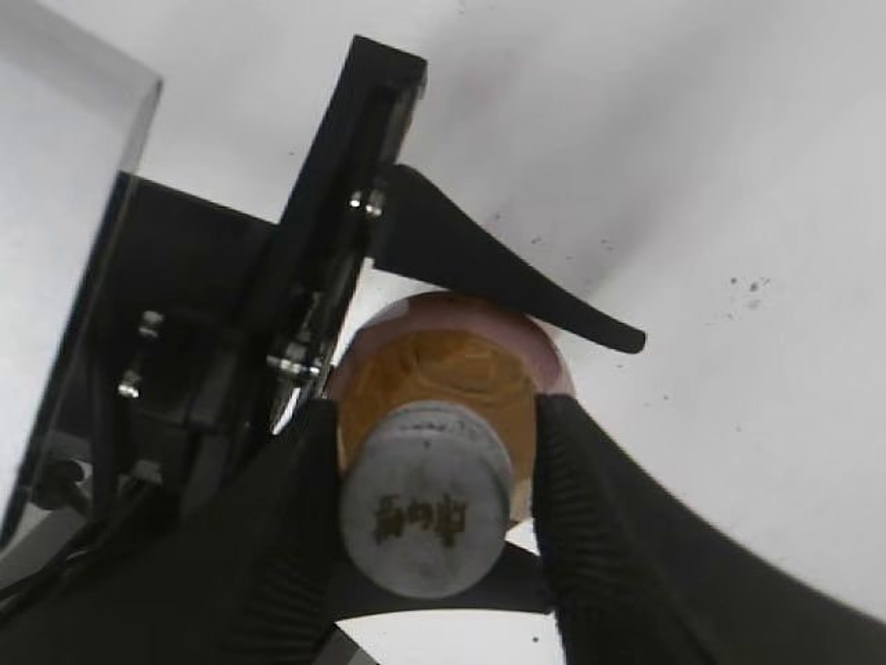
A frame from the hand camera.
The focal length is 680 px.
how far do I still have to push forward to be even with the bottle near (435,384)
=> 2.3 cm.
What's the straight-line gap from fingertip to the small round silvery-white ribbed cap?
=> 1.5 cm.
